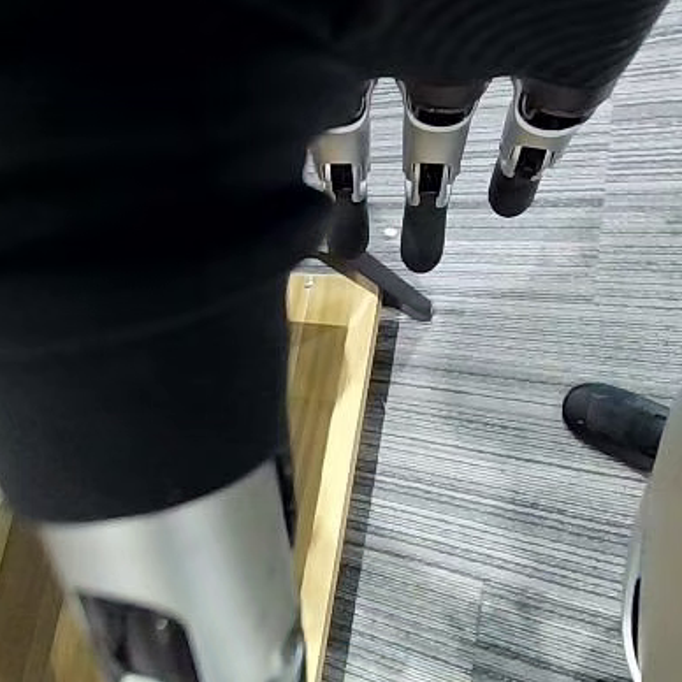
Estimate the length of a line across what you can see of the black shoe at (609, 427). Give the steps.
Physical size ≈ 6.2 cm
Endpoints: (601, 449), (625, 391)
Apparent size = √((625 - 601)² + (449 - 391)²) = 63 px
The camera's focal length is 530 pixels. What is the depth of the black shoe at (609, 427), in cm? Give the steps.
Depth = focal length × physical size / apparent size = 530 × 6.2 / 63 = 52.2 cm
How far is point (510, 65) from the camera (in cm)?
7.9
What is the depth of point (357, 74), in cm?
6.4
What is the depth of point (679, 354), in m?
0.520
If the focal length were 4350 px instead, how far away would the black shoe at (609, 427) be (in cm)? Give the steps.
Depth = focal length × physical size / apparent size = 4350 × 6.2 / 63 = 428.1 cm
